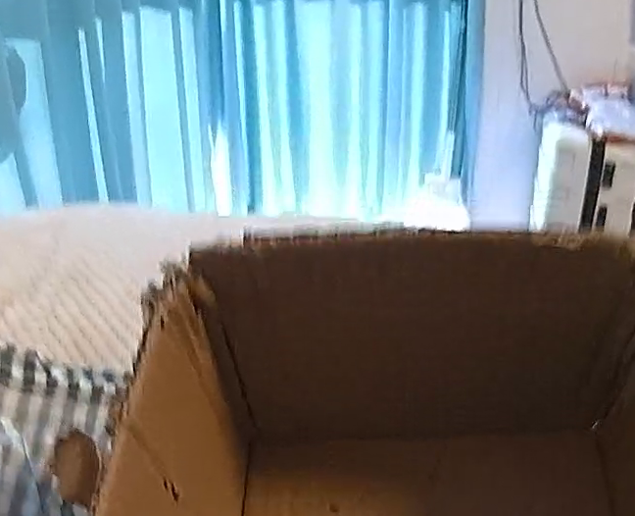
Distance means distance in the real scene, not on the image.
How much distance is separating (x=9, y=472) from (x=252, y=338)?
16.9 centimetres

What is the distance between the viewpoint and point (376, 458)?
1.019 ft

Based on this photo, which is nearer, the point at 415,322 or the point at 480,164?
the point at 415,322

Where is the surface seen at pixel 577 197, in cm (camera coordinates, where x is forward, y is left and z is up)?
(158.0, -72.0, 19.7)

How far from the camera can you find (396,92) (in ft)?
6.794

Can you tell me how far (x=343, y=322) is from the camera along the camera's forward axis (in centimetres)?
25.8

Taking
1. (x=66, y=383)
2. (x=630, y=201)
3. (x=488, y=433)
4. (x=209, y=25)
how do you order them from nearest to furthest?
(x=488, y=433), (x=66, y=383), (x=630, y=201), (x=209, y=25)

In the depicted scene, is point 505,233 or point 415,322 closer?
point 505,233

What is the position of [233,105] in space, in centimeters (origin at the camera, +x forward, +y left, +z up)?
(216.4, 29.4, 56.8)

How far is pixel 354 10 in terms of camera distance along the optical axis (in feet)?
6.519

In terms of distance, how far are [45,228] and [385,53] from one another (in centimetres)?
170.9

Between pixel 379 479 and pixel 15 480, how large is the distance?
0.205m

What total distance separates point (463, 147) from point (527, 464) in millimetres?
1845

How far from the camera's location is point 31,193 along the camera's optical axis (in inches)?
43.36

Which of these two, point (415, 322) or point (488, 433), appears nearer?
point (415, 322)

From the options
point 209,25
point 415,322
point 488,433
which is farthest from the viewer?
point 209,25

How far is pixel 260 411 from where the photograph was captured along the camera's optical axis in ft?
0.992

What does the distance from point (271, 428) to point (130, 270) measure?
0.727ft

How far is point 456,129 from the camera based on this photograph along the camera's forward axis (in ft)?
6.750

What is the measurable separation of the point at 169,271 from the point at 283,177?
2078 millimetres

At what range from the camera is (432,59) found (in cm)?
200.0

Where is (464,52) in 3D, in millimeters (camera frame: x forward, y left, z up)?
(1917, -492, 707)

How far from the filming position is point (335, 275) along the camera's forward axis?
0.242 m
